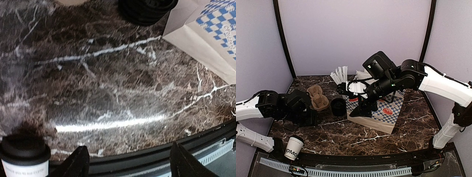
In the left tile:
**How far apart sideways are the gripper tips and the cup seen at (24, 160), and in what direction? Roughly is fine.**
Left by 14 centimeters

